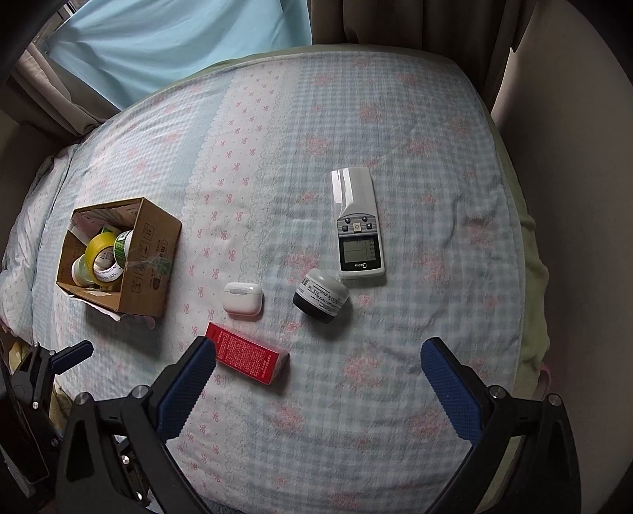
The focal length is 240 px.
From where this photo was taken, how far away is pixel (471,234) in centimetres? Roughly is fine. 28 cm
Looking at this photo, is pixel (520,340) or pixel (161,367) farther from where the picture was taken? pixel (161,367)
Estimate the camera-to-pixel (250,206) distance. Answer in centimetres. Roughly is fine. 35 cm
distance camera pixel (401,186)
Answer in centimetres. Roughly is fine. 32 cm
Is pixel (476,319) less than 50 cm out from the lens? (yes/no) yes
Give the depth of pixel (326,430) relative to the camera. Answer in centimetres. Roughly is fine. 26 cm
